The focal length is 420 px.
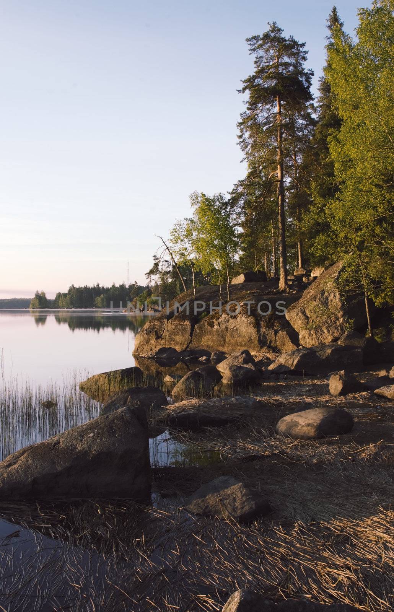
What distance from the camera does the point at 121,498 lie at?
557 cm

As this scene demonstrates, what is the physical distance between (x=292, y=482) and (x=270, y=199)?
2238cm

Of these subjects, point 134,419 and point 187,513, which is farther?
point 134,419

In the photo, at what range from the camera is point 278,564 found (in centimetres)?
383

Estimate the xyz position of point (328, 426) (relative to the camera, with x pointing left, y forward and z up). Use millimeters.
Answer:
(-2329, 7508, -2132)

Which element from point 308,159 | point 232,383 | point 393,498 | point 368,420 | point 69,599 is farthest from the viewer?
point 308,159

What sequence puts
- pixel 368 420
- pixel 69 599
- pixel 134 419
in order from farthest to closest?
1. pixel 368 420
2. pixel 134 419
3. pixel 69 599

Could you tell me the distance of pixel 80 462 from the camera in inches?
223

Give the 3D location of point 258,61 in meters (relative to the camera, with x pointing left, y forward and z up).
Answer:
(-3.66, 25.06, 14.45)

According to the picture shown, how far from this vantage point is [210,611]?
132 inches

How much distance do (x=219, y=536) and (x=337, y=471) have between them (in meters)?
2.26

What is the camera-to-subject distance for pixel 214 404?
396 inches

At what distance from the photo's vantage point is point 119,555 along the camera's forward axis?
4.22 m

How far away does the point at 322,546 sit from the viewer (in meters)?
4.07

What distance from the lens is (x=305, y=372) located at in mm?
15383

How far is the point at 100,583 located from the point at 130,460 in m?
1.95

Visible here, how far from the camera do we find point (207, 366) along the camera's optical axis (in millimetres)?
15438

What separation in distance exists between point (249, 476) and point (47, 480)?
9.04ft

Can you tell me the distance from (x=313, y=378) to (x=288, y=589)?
444 inches

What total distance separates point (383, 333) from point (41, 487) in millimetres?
17436

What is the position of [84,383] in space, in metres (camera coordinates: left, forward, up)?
(3.84, 14.48, -2.65)

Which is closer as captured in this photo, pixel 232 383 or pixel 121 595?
pixel 121 595

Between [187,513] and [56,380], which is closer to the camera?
[187,513]
